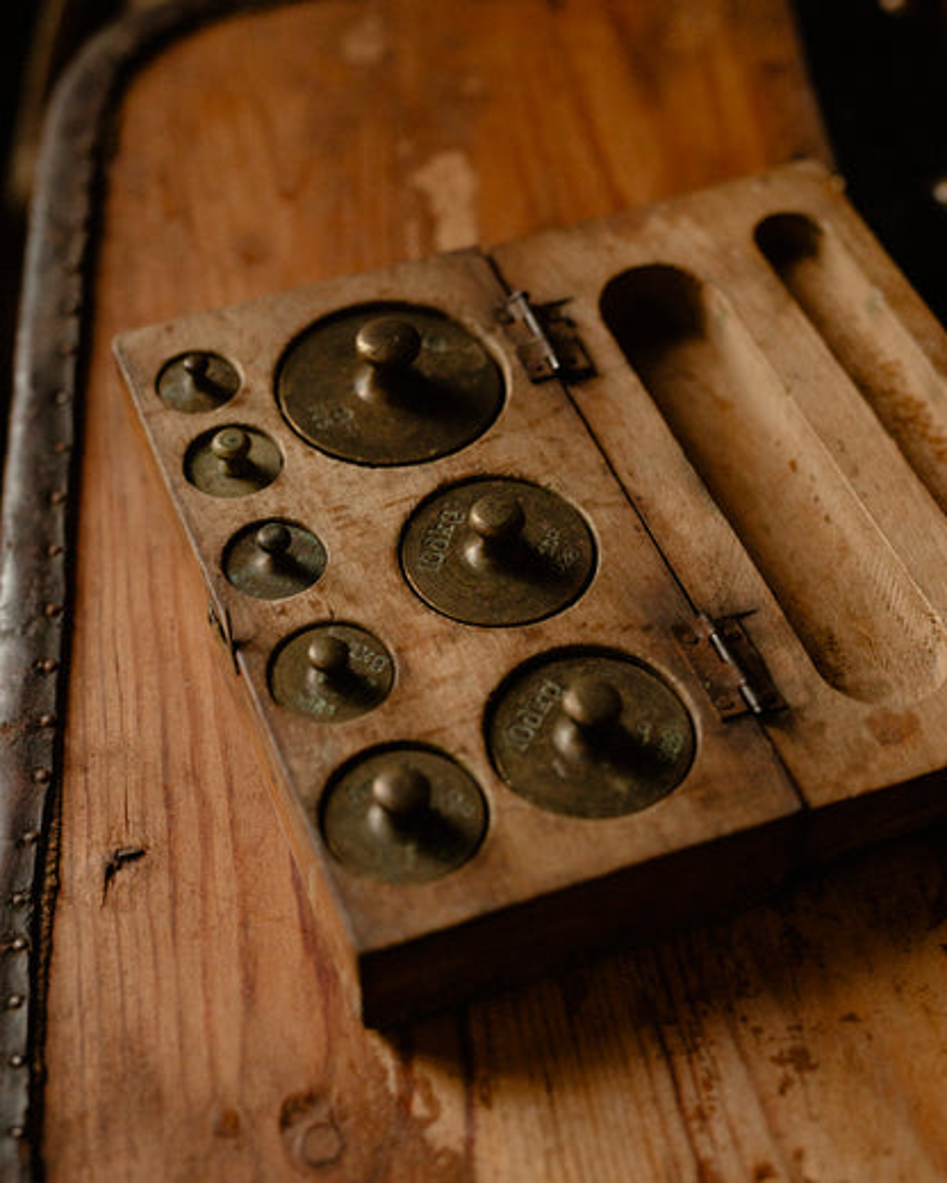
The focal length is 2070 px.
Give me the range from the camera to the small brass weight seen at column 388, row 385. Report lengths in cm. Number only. 29.4
